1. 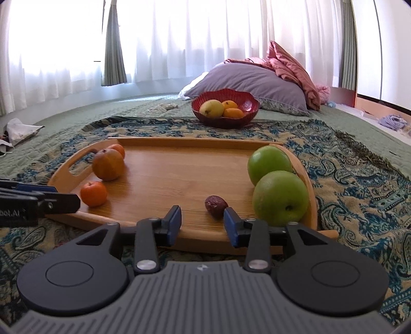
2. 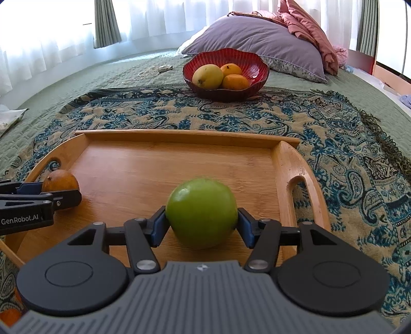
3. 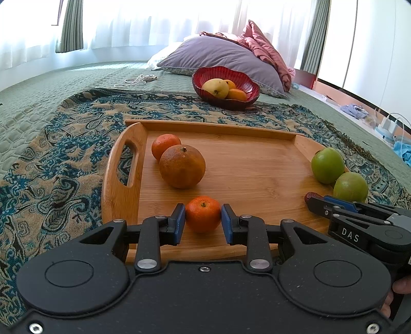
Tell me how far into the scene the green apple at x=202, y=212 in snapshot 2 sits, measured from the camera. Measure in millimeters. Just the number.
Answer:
110
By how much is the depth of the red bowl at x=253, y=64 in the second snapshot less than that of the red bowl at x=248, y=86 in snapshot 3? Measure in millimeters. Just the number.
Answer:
147
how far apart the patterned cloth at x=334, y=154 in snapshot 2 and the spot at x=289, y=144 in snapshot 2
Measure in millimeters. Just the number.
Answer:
85
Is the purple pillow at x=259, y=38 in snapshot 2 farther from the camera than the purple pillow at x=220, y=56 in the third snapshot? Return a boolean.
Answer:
False
